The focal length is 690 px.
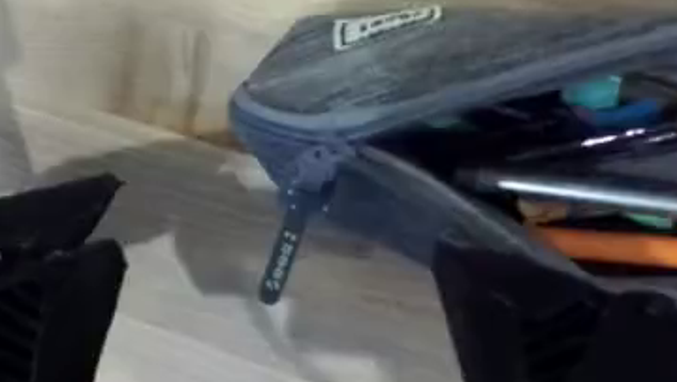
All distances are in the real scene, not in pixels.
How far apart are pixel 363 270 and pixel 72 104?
0.497 ft

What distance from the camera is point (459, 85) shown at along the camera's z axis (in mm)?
189

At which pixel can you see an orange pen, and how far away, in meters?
[659,249], 0.245 meters

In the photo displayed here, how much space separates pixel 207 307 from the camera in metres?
0.312

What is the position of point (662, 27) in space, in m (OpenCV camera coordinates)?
(0.079, -0.040, 0.178)

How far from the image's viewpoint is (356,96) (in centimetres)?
20.2

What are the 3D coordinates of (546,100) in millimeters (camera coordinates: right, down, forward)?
(72, -32, 251)

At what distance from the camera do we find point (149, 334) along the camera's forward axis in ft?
1.044

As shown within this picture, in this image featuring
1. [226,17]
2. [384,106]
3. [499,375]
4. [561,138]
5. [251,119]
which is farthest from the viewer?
[226,17]

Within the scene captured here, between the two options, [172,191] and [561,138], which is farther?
[172,191]

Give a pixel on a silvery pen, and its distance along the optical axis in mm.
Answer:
(604, 189), 239 mm

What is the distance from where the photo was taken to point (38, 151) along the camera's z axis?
31.1 cm

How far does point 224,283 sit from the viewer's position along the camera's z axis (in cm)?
30.9

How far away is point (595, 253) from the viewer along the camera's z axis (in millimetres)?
248

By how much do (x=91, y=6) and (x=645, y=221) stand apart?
0.239 metres

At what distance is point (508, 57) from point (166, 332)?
0.206 m

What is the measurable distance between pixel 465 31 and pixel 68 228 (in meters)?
0.131

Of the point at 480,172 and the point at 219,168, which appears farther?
the point at 219,168

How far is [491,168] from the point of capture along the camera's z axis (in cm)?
23.9
